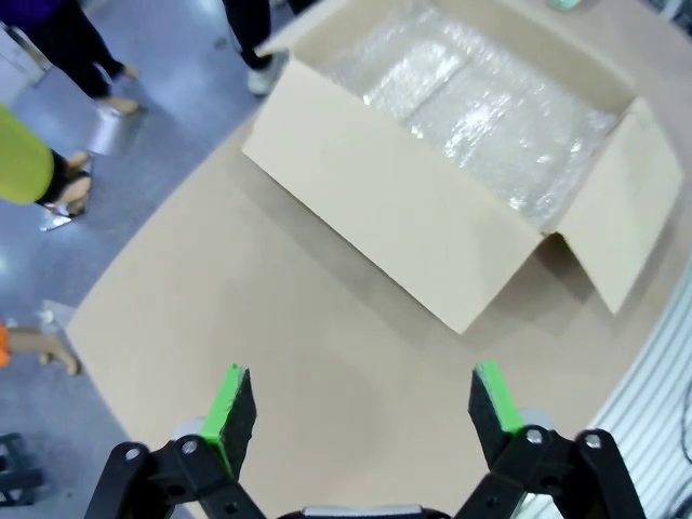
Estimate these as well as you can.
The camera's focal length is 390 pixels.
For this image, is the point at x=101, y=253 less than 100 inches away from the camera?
yes
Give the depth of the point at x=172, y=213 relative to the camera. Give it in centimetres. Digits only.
49.7
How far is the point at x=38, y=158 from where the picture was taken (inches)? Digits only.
47.9
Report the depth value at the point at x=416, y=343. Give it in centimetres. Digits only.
42.1
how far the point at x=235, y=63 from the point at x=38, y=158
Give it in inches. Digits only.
40.7
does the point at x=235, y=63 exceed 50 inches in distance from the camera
yes
